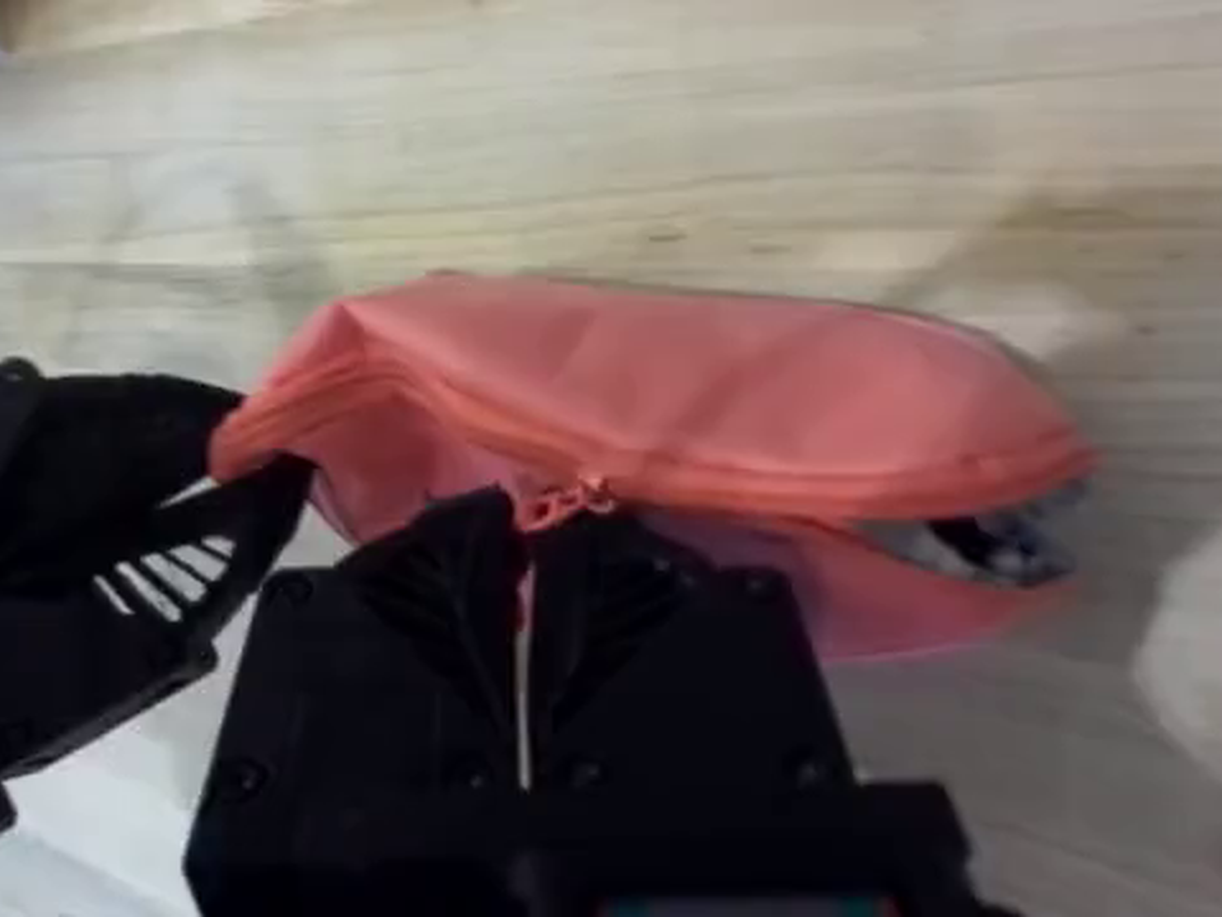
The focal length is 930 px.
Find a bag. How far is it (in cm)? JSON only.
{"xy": [714, 406], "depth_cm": 20.2}
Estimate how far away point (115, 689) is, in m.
0.211
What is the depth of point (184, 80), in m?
0.372
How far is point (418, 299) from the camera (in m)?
0.230
